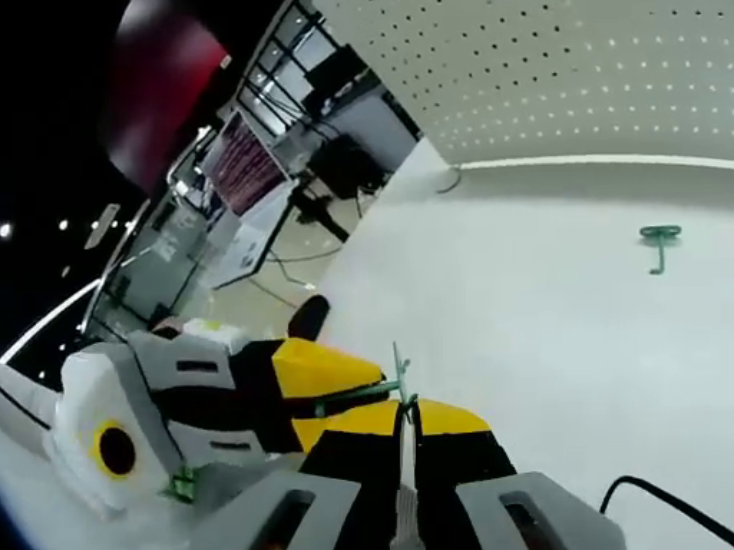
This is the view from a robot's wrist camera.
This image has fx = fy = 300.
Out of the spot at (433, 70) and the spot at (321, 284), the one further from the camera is the spot at (321, 284).
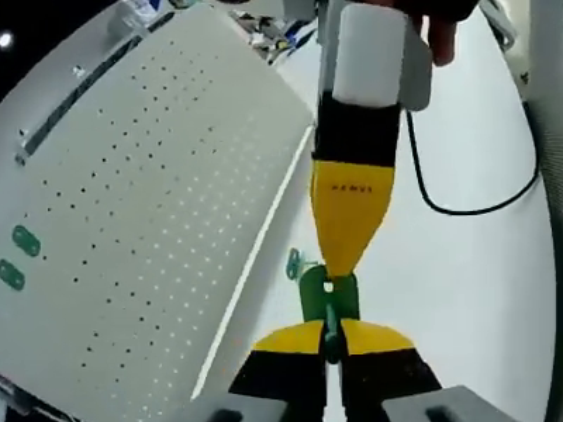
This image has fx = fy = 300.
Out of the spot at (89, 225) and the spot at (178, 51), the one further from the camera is the spot at (178, 51).
